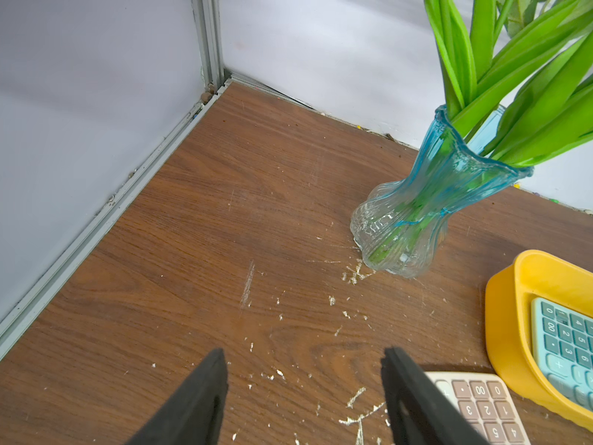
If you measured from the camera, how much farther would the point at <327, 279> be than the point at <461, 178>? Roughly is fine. 125 millimeters
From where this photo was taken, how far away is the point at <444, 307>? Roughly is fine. 324 millimeters
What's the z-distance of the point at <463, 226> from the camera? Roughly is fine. 396 millimeters
